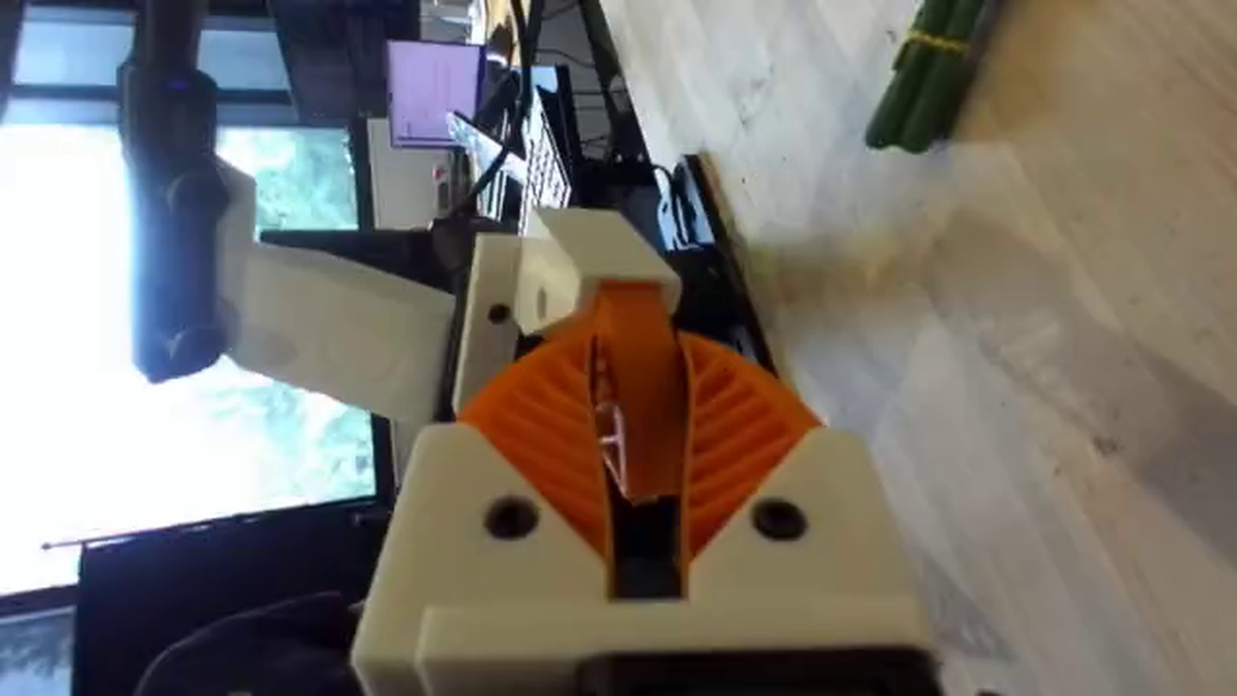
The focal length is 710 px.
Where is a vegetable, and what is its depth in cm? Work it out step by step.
Location: (936, 78)
Edges: (896, 59), (970, 89)
Apparent size = √((970 - 896)² + (89 - 59)²) = 80 px
True size ≈ 3.0 cm
Distance = focal length × true size / apparent size = 710 × 3.0 / 80 = 26.6 cm
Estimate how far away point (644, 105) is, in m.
0.58
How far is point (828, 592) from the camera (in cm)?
9.8
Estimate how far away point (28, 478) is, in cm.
255.0
